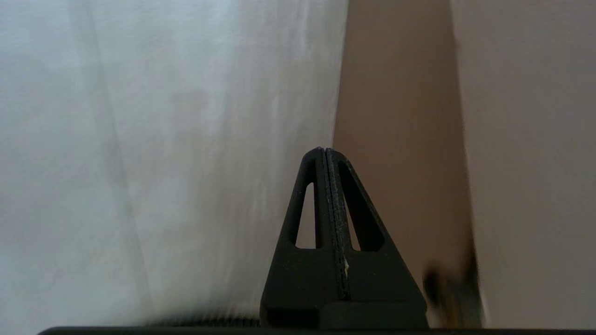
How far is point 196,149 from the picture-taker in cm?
19.7

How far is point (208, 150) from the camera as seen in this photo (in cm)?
20.2

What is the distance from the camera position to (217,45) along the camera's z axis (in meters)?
0.18
